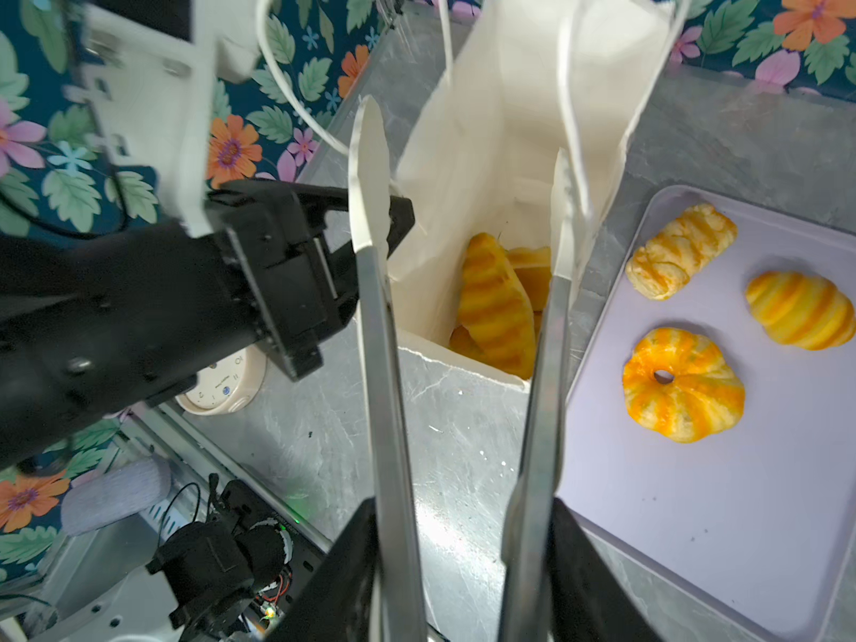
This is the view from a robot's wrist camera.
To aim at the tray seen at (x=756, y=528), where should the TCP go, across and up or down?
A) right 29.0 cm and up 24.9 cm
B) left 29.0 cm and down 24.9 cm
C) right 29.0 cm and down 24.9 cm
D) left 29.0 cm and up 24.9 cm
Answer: C
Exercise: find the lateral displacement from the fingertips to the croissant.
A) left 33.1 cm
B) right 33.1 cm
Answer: B
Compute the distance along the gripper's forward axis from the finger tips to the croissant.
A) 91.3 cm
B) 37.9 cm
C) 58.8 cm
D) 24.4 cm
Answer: D
